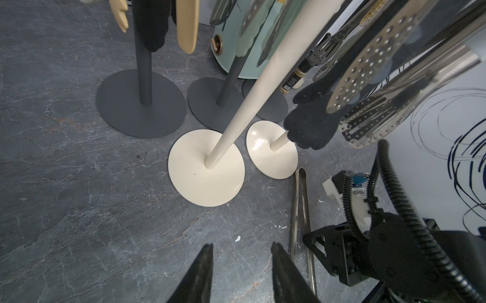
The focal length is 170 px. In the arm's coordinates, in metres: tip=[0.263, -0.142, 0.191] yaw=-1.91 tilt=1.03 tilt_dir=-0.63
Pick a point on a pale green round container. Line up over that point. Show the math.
Pale green round container: at (224, 58)
Going straight down, the gripper lands at: (185, 250)
Error right in the picture ≈ 0.027 m
Error up in the picture ≈ 0.360 m
Picture right, in the arm's axes = (cos(yaw), sin(yaw)) = (cos(-1.91), sin(-1.91)) = (-0.333, -0.943)
Picture up, in the arm's axes = (-sin(yaw), cos(yaw)) = (0.943, -0.333)
Move = error right × picture right + error up × picture up = 0.027 × (-0.333, -0.943) + 0.360 × (0.943, -0.333) = (0.330, -0.145) m
New position = tip + move = (0.263, -0.142) + (0.330, -0.145) = (0.593, -0.287) m
Distance to move = √(0.330² + (-0.145)²) = 0.360 m
Already lined up (within 0.02 m)? 0.360 ≥ 0.02, so no
